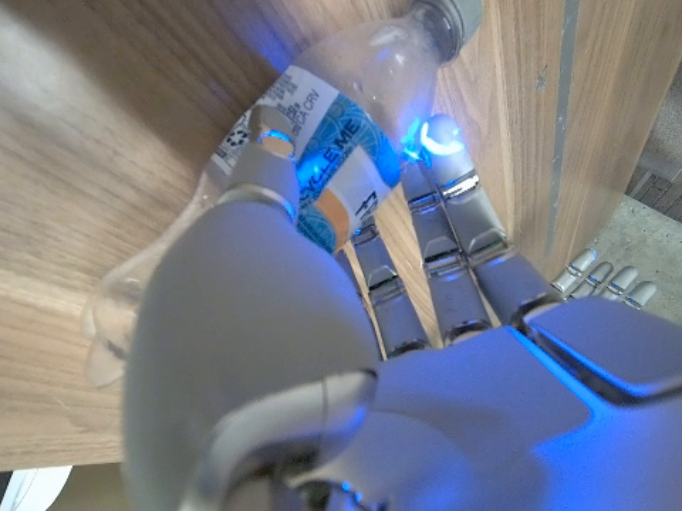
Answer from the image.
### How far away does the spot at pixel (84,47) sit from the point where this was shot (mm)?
The camera is 108 mm from the spot at pixel (84,47).

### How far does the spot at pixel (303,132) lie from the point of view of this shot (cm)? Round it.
Roughly 12 cm from the viewpoint.

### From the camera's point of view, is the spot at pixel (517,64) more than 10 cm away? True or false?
true

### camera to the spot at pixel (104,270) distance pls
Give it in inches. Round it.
6 in.

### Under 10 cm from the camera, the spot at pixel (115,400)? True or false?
false

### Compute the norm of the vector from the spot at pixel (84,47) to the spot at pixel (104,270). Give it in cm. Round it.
9 cm or so.

